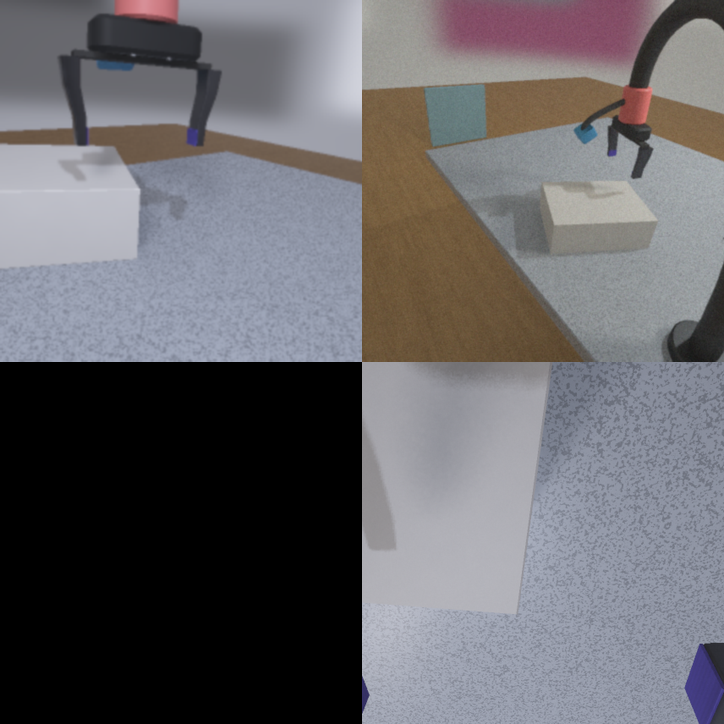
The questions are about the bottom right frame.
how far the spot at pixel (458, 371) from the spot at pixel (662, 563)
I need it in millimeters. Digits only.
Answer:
187
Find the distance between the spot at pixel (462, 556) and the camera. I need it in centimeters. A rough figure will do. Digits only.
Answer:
15
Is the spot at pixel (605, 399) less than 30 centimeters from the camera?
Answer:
Yep
